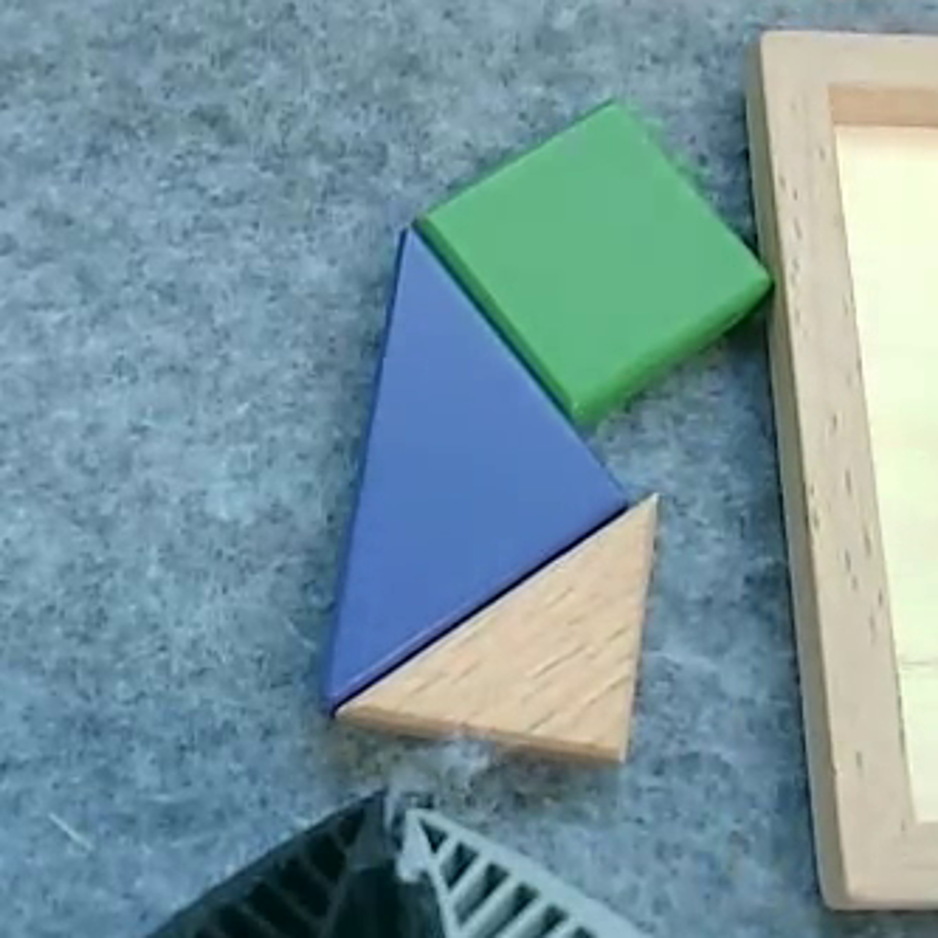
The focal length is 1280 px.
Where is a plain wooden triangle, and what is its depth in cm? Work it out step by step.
Pixel: (533, 668)
Edges: (495, 604), (603, 762)
Size in the image = √((603 − 495)² + (762 − 604)²) = 191 px
Actual size ≈ 2.2 cm
Distance from the camera = focal length × actual size ÷ size in the image = 1280 × 2.2 ÷ 191 = 14.7 cm
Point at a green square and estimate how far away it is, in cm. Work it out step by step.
Pixel: (592, 252)
Edges: (517, 157), (680, 359)
Size in the image = √((680 − 517)² + (359 − 157)²) = 260 px
Actual size ≈ 3.2 cm
Distance from the camera = focal length × actual size ÷ size in the image = 1280 × 3.2 ÷ 260 = 15.8 cm
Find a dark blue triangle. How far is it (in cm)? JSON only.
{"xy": [460, 474], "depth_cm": 15.2}
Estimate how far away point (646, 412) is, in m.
0.165
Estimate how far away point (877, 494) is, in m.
0.162
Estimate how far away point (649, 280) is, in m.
0.161
